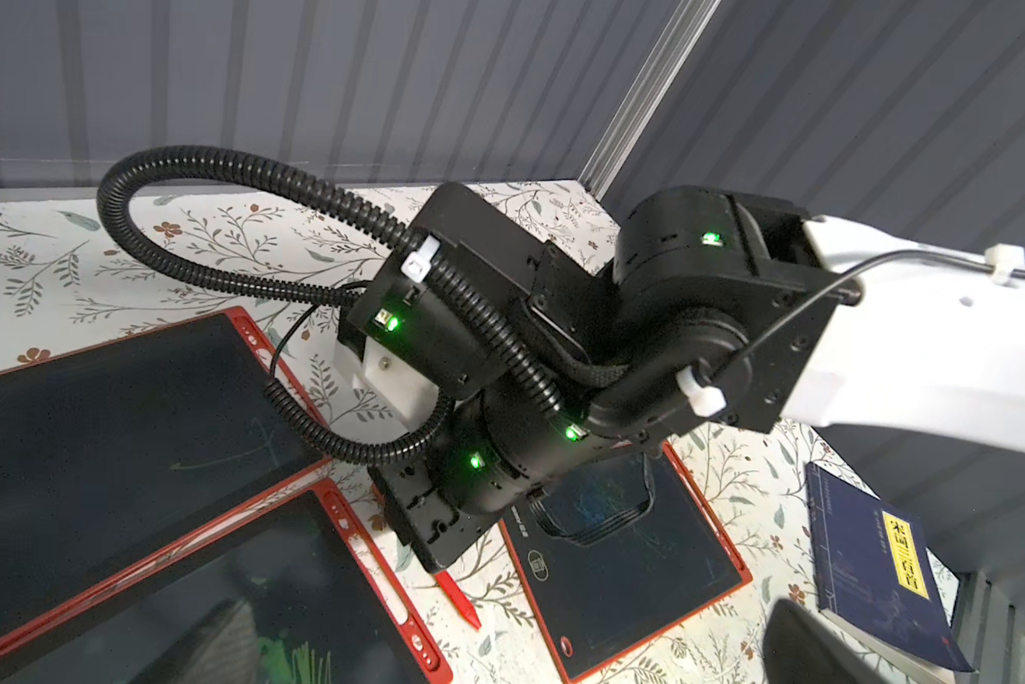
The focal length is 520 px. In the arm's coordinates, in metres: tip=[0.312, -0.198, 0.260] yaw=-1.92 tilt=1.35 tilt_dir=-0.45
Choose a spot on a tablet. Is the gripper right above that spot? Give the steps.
Tablet: pixel (0, 492)
Going straight down, the gripper lands: below the image
Offset right in the image ≈ -0.190 m
Offset up in the image ≈ 0.115 m
Image right, in the arm's axes = (cos(yaw), sin(yaw)) = (cos(-1.92), sin(-1.92)) = (-0.342, -0.940)
Image up, in the arm's axes = (-sin(yaw), cos(yaw)) = (0.940, -0.342)
Move = offset right × image right + offset up × image up = -0.190 × (-0.342, -0.940) + 0.115 × (0.940, -0.342) = (0.173, 0.139) m
New position = tip + move = (0.312, -0.198) + (0.173, 0.139) = (0.485, -0.059) m
Distance to move = √(0.173² + 0.139²) = 0.222 m
Lined up (within 0.02 m)? 0.222 ≥ 0.02, so no
